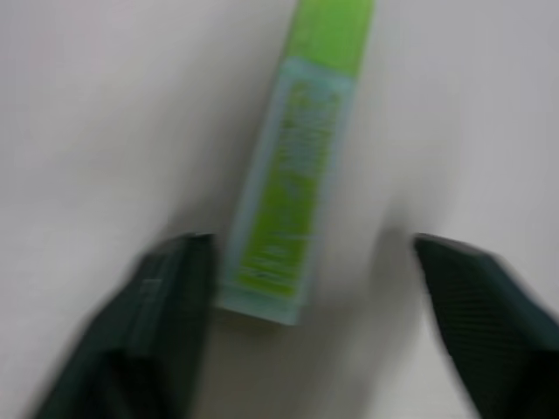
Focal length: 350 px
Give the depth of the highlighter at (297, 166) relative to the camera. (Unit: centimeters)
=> Approximately 9.3 centimeters.
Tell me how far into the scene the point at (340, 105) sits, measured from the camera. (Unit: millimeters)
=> About 98 millimeters.
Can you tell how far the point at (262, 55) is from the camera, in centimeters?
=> It's 11.3 centimeters away.
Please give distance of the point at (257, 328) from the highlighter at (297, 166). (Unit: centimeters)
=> It comes to 4.6 centimeters.
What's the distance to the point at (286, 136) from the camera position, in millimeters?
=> The point at (286, 136) sits about 93 millimeters away.
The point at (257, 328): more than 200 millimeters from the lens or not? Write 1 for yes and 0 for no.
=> 0
